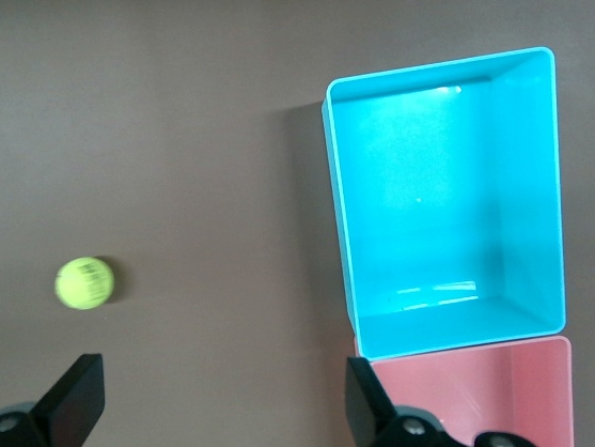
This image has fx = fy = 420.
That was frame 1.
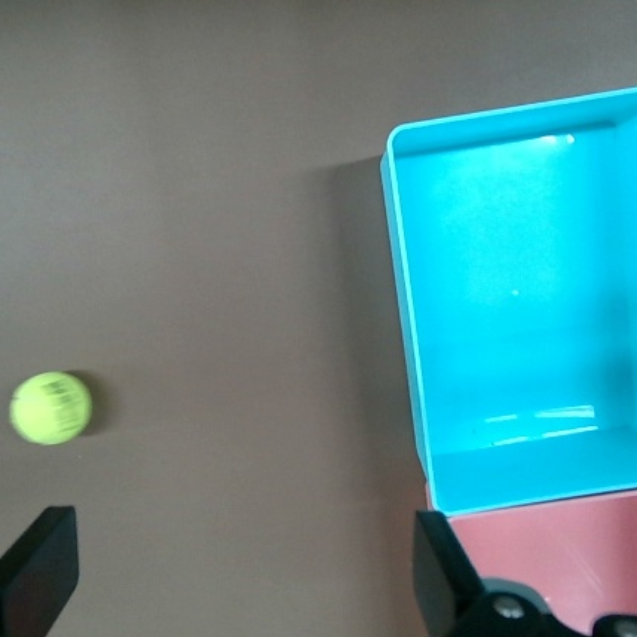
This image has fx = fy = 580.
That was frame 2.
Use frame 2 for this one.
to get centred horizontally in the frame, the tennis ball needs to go right.
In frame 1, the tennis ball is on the left.
